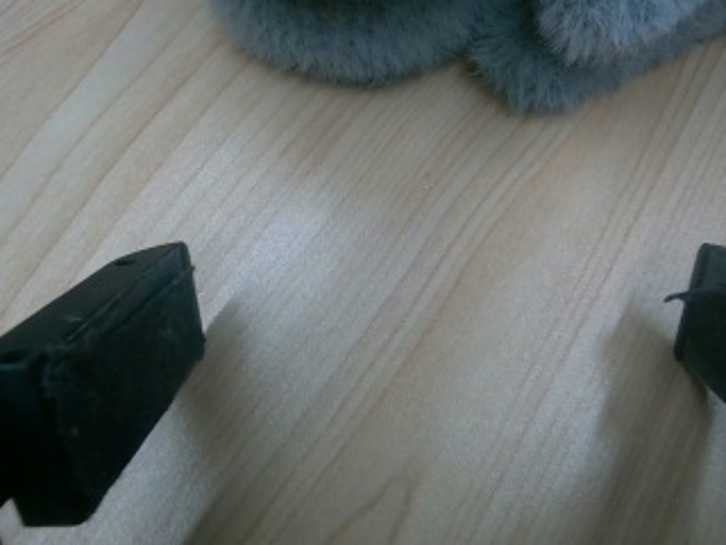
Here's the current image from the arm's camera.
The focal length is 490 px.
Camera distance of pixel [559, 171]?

10.9 centimetres

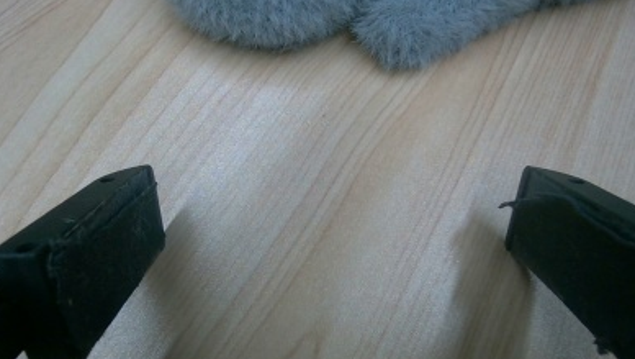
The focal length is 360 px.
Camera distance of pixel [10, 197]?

9.8 centimetres

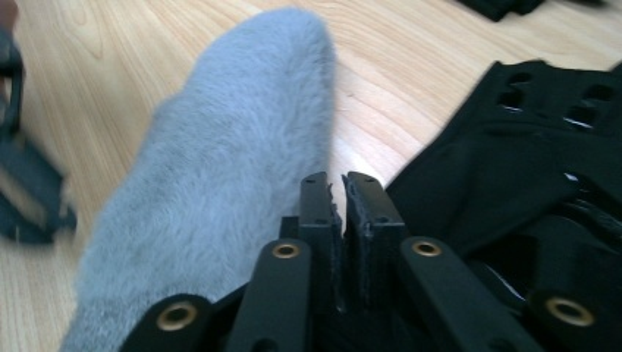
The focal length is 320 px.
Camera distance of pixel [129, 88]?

19.7 centimetres

